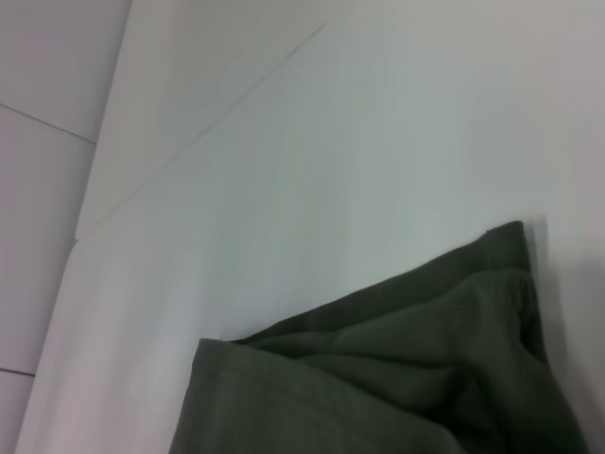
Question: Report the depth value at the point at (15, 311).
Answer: 84.6 cm.

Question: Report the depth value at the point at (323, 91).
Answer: 41.3 cm.

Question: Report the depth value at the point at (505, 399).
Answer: 20.8 cm.

